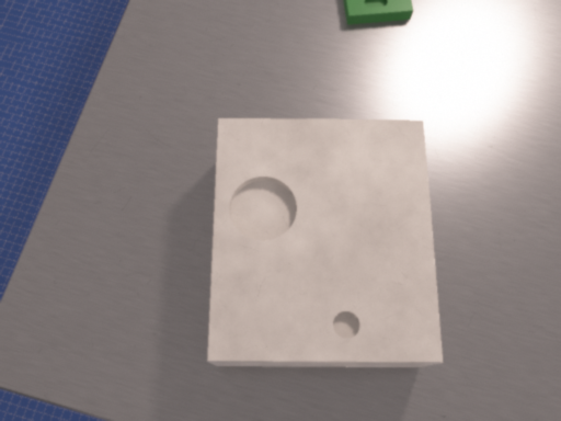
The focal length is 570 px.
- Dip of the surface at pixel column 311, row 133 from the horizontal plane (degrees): 0
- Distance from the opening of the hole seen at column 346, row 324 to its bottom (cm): 0.7
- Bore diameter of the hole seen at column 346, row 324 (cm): 2.0
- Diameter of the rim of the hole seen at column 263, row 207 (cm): 5.3
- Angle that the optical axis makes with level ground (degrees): 72
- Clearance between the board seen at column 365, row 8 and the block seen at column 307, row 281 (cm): 14.4
